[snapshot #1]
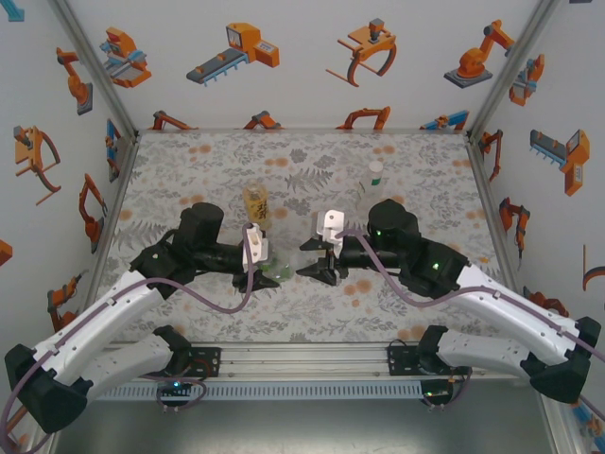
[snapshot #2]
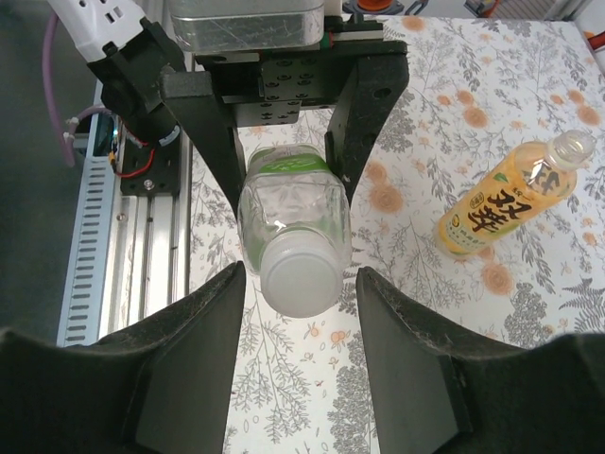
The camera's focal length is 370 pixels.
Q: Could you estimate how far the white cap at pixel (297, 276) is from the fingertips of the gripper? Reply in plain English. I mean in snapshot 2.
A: roughly 10 millimeters
